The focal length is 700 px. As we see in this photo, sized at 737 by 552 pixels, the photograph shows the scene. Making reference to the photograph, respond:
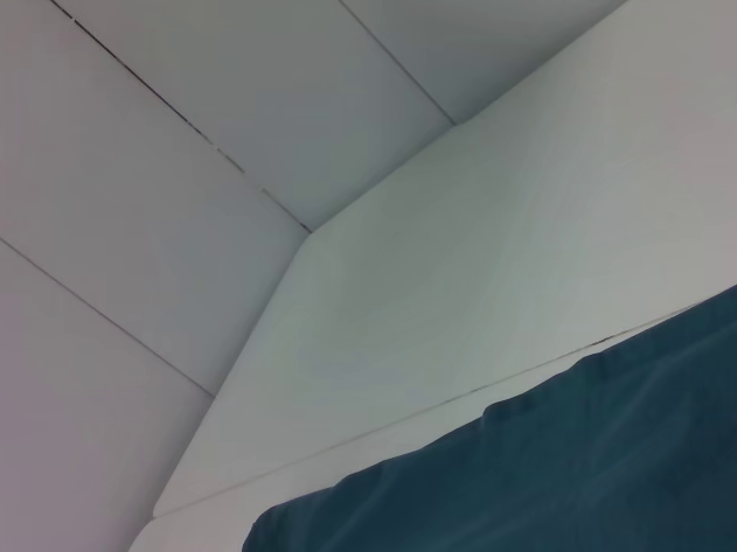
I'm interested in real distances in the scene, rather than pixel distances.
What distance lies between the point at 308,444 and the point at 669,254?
15.69 inches

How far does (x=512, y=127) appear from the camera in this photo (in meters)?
0.890

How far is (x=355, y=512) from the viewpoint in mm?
555

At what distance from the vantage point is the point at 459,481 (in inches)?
18.96

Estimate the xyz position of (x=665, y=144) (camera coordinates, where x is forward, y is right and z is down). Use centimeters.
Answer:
(58.0, 24.2, -10.8)

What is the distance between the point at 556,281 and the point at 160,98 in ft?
2.733

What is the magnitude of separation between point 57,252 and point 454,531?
0.765 metres

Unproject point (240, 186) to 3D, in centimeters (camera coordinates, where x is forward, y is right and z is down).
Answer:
(125.0, -22.6, -15.9)

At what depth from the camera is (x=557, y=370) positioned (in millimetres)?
483

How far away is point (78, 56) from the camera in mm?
1103

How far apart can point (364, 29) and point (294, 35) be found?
0.351 feet

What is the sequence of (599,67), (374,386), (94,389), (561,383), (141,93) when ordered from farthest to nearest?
(141,93) → (94,389) → (599,67) → (374,386) → (561,383)

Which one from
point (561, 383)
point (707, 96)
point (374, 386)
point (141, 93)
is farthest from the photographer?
point (141, 93)

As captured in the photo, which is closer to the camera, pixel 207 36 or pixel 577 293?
pixel 577 293

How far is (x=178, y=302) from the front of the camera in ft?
3.649

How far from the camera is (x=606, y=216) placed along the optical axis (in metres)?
0.572

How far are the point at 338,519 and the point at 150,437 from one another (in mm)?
534

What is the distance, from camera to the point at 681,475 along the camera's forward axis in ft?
1.145

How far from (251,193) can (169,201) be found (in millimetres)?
161

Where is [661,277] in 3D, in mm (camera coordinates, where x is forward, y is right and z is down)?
(466, 192, 1)

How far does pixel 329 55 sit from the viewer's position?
40.76 inches

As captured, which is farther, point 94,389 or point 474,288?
point 94,389

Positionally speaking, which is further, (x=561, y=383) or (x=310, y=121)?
(x=310, y=121)
